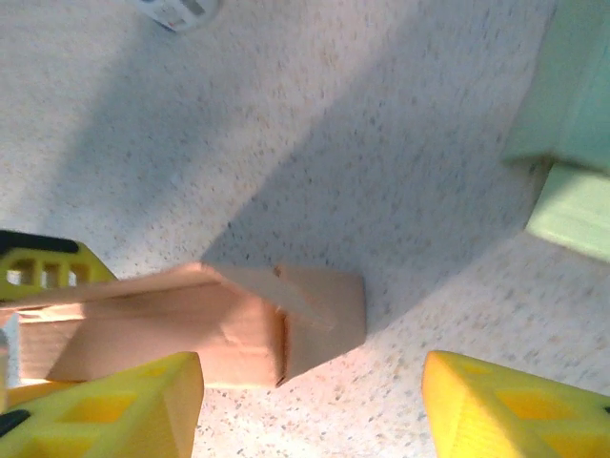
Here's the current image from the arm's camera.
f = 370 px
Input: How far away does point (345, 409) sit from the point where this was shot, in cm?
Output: I'd say 21.6cm.
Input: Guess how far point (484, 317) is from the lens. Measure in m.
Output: Depth: 0.197m.
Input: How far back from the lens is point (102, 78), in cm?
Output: Somewhere near 37.3cm.
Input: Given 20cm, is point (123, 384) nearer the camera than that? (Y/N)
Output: Y
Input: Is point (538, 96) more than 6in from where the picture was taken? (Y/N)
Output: Y
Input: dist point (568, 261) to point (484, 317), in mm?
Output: Roughly 49mm in a straight line.
